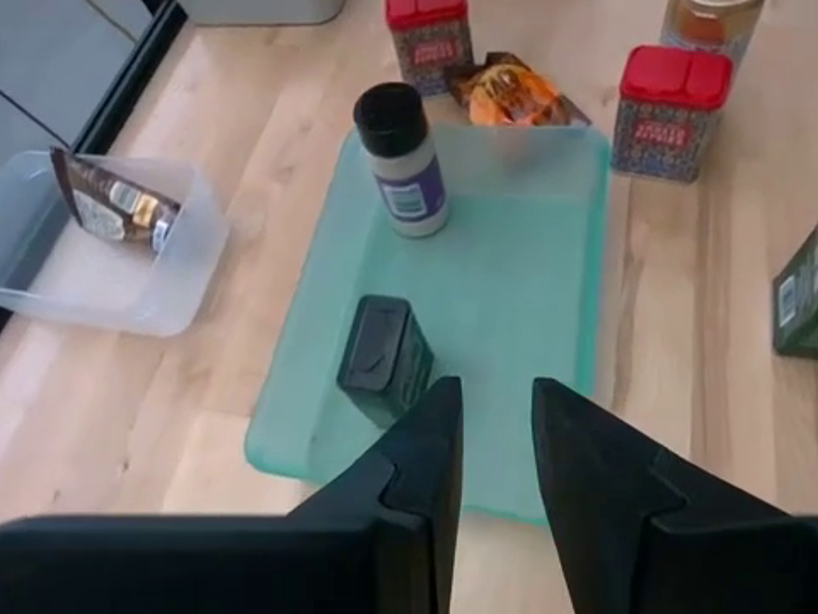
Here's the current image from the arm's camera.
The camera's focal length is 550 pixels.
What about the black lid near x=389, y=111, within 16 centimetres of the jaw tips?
No
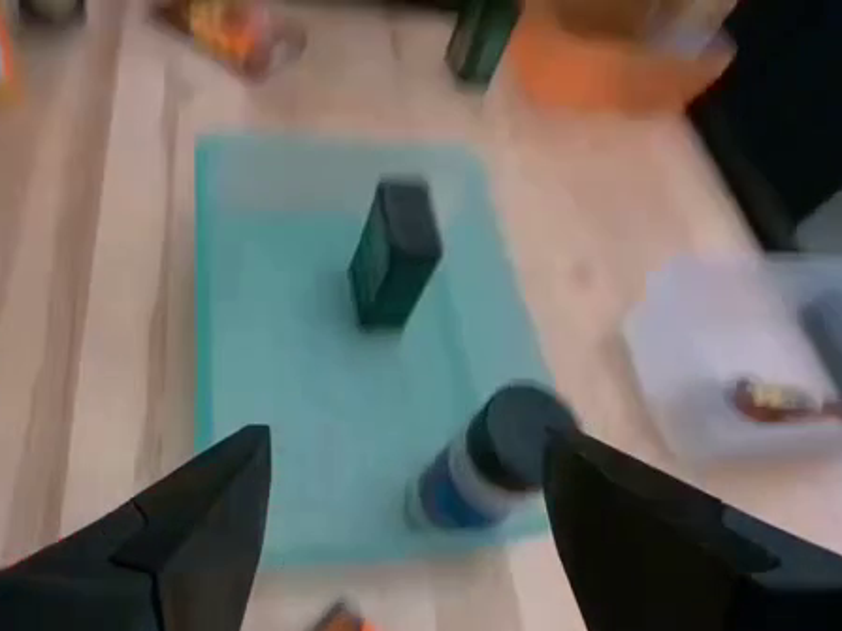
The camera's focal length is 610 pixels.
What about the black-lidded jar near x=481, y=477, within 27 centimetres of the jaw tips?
Yes
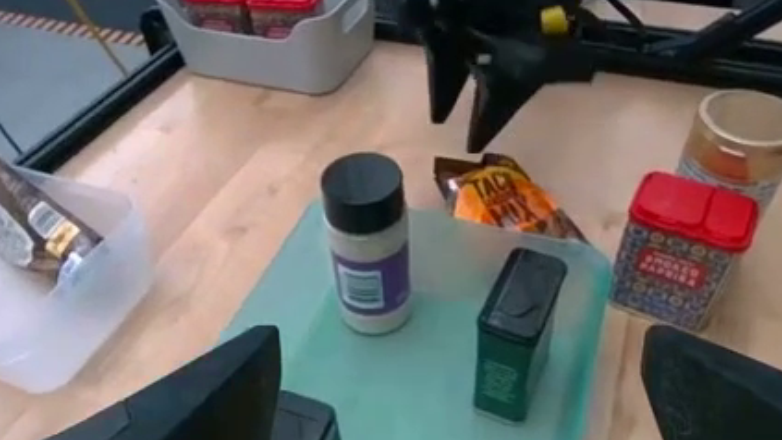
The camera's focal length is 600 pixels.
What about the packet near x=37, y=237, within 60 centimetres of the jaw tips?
Yes
